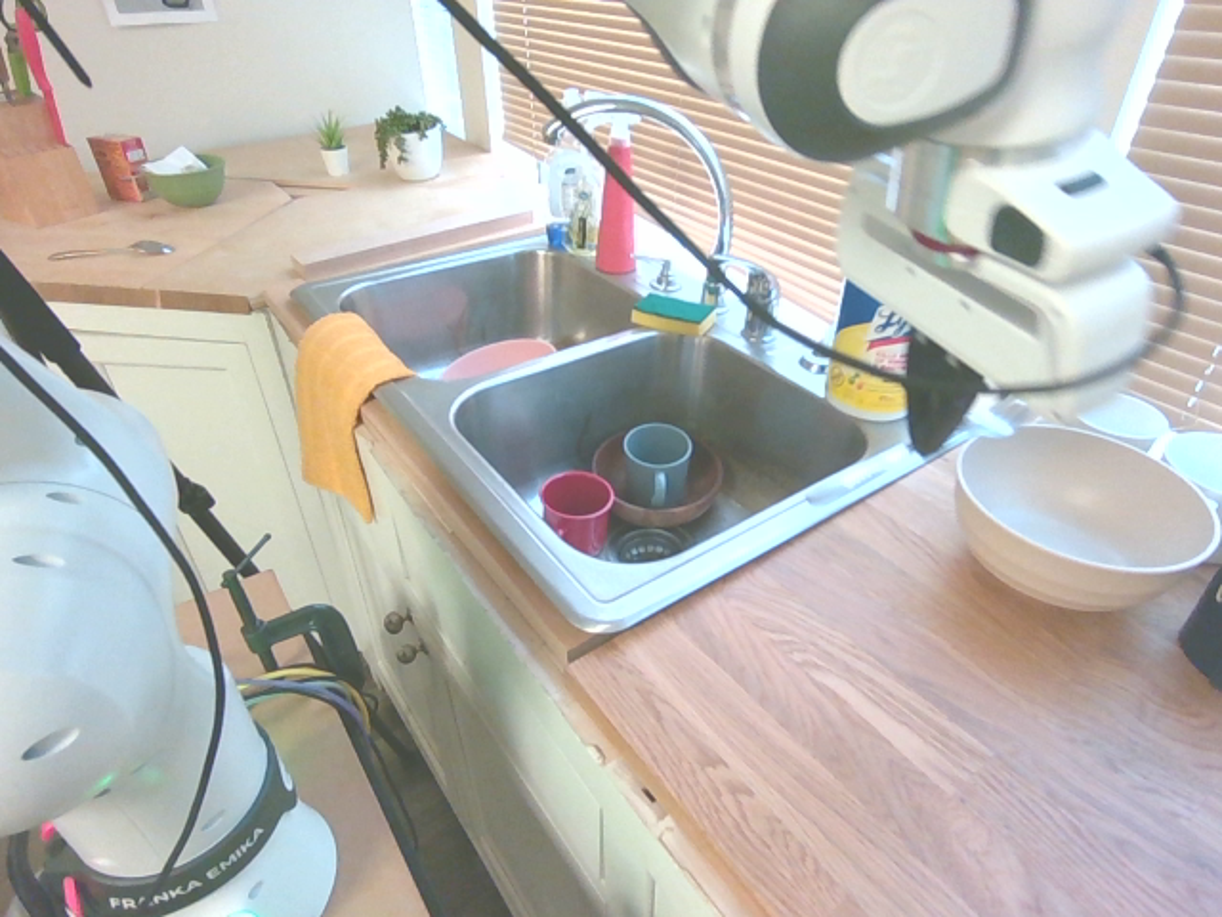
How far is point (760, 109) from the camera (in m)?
0.30
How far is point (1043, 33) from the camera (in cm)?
29.9
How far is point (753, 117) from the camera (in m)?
0.32
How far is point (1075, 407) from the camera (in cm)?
35.7
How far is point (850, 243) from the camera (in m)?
0.48
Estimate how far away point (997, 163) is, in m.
0.34
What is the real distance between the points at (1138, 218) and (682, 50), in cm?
21.8
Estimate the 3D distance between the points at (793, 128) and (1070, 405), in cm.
19.0
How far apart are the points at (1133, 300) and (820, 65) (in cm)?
18.1
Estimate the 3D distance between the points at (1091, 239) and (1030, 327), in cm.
5.8
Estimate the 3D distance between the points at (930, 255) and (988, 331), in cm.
5.7
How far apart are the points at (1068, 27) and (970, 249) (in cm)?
10.4
